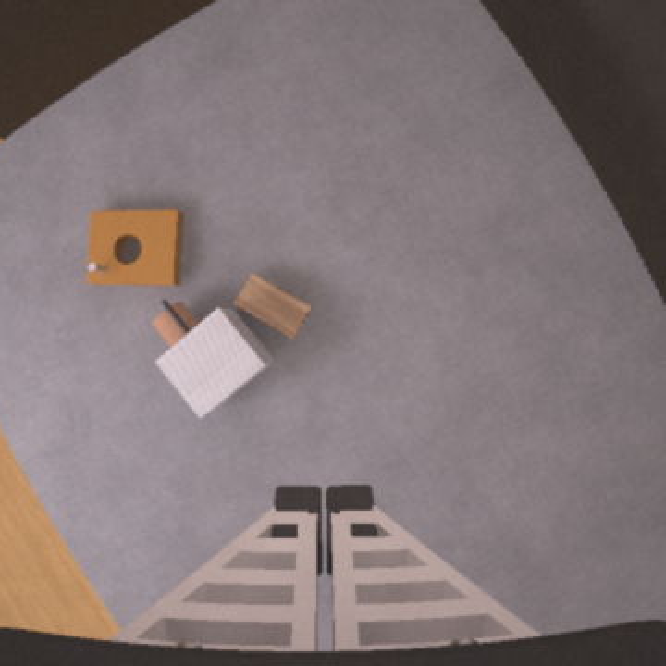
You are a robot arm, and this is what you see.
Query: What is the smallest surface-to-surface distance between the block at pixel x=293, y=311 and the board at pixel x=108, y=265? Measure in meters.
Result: 0.05
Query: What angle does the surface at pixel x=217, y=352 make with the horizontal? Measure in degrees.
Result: 0
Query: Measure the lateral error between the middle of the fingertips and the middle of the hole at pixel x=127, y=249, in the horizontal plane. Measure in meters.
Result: 0.20
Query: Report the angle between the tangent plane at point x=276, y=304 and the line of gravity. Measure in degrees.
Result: 90
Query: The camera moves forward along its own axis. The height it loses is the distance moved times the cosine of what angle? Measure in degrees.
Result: 2
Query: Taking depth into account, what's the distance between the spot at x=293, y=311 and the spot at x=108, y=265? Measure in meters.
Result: 0.16
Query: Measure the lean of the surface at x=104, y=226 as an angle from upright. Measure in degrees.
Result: 90
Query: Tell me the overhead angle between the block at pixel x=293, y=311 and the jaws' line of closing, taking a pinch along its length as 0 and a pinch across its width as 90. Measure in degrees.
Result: 31
